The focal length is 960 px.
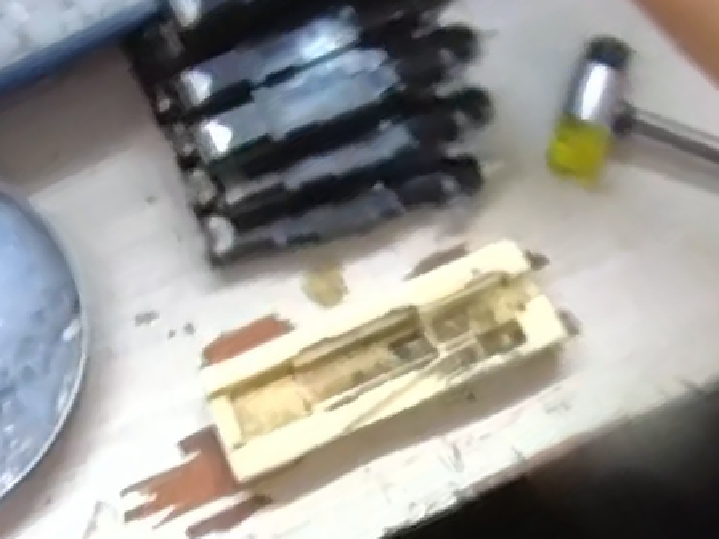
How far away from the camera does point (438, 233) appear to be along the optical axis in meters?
0.418

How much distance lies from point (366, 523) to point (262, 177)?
14.1 cm

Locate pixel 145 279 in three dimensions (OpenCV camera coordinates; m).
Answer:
(-0.091, 0.004, 0.406)

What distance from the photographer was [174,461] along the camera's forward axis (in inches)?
15.22

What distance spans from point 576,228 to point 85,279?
212 mm

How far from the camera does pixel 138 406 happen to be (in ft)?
1.289

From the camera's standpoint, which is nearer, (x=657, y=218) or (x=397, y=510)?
(x=397, y=510)

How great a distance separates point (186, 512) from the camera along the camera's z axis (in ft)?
1.257

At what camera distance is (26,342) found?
0.391 meters

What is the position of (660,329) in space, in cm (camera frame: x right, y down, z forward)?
(12.6, 2.5, 41.6)

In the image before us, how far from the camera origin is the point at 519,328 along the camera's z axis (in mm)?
390

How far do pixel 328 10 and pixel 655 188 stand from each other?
6.55 inches

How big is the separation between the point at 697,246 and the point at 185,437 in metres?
0.232

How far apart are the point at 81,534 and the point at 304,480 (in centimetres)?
8.9

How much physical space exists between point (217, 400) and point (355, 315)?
0.065 meters

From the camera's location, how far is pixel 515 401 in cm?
40.4

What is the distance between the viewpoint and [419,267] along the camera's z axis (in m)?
0.421

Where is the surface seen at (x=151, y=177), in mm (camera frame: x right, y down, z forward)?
(-91, -40, 414)

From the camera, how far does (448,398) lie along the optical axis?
398 mm
